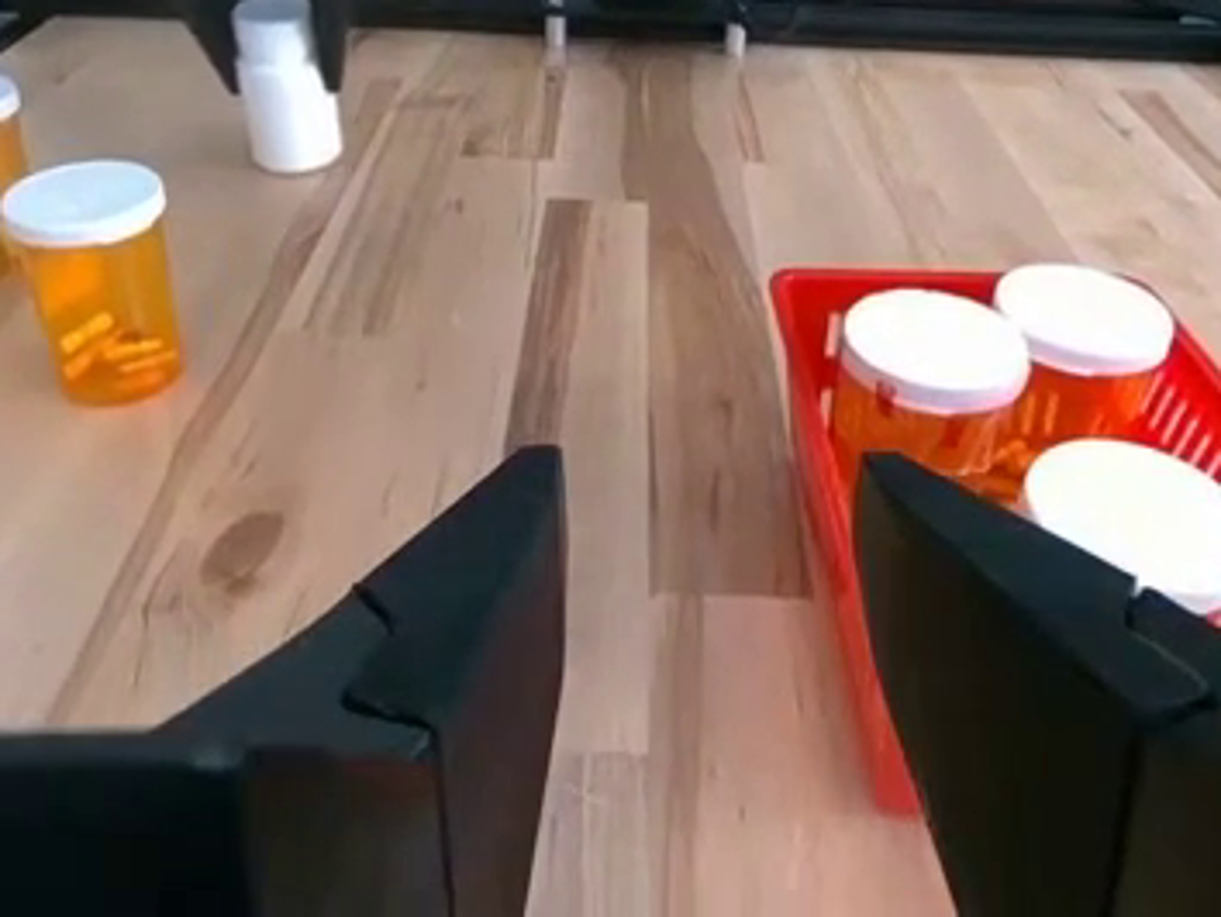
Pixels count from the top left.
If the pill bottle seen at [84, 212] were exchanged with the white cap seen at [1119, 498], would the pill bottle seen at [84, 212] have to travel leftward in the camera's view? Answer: no
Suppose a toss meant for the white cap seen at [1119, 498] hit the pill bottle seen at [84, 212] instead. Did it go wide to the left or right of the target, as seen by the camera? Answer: left
